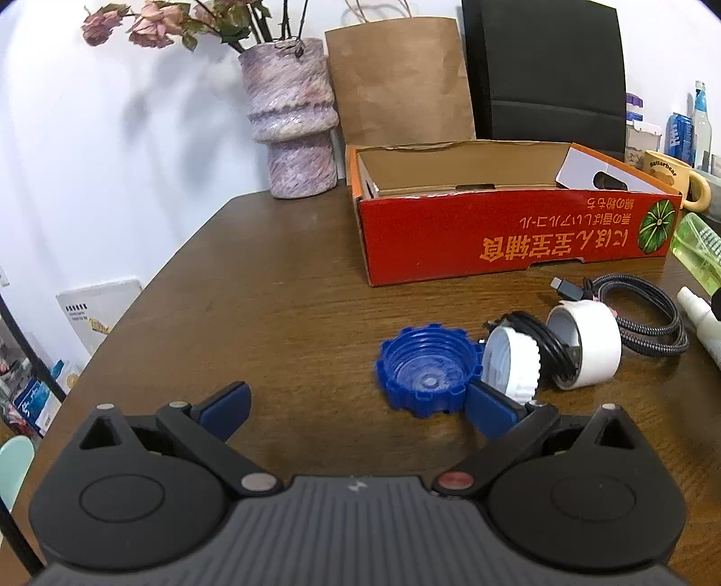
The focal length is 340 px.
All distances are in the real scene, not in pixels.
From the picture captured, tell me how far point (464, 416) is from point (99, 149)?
839 mm

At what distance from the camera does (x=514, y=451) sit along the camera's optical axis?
0.069m

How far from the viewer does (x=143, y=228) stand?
64.9cm

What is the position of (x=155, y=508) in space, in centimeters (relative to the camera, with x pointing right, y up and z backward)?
(-3.7, -3.8, -4.4)

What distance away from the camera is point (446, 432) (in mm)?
151

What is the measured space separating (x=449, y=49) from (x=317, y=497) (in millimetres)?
556

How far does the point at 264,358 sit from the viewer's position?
0.212 metres

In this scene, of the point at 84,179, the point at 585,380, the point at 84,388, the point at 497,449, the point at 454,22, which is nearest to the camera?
the point at 497,449

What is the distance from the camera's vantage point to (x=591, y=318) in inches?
5.36

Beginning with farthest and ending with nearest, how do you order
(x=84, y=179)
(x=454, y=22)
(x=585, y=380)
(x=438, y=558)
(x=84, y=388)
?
(x=84, y=179) > (x=454, y=22) > (x=84, y=388) > (x=585, y=380) > (x=438, y=558)

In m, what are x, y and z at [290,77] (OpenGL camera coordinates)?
(-0.092, 0.301, -0.375)

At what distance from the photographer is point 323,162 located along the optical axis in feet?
1.562

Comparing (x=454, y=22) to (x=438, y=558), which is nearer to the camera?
(x=438, y=558)

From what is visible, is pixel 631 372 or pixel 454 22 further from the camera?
pixel 454 22

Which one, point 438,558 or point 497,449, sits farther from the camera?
point 497,449

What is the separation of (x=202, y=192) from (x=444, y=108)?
1.577ft

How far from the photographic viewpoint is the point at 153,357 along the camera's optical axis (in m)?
0.225

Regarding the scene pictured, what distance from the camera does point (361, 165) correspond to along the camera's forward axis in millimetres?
360

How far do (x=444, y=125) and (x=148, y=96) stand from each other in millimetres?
567

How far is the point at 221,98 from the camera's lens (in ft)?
1.621

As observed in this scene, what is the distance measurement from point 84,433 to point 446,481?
9.3 centimetres

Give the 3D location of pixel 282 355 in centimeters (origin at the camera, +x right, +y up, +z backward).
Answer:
(-4.9, -3.5, -21.3)

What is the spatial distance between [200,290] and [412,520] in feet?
0.995
